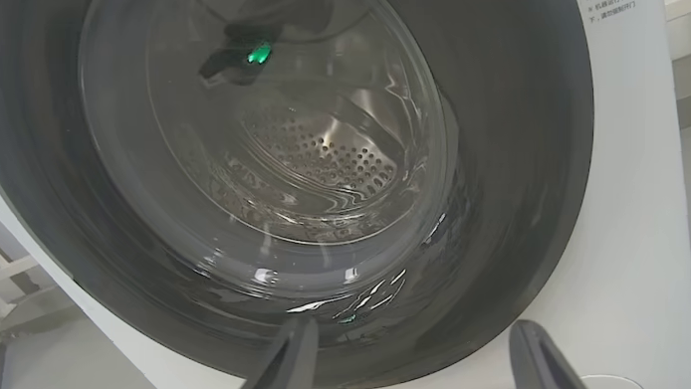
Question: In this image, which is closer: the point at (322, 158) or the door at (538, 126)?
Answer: The door at (538, 126)

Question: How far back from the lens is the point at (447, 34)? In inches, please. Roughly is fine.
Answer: Around 13 inches

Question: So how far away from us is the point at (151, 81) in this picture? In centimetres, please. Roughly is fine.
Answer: Around 44 centimetres

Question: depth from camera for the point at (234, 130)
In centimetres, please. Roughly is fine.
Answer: Around 46 centimetres

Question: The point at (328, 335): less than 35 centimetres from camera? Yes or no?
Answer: No

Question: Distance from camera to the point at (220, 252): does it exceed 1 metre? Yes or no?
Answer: No

